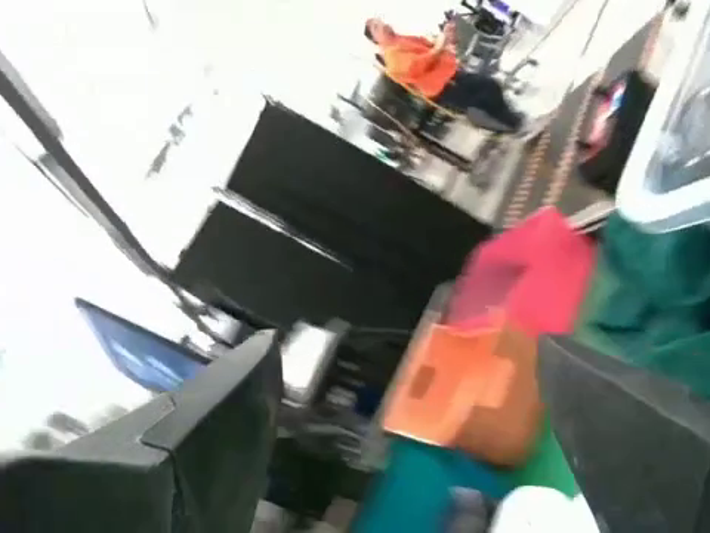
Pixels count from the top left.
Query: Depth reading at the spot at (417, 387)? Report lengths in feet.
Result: 2.1 feet
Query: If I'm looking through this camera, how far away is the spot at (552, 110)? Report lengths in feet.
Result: 9.5 feet
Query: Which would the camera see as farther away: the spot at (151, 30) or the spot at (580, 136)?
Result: the spot at (151, 30)
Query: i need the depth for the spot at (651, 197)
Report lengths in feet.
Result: 0.6 feet
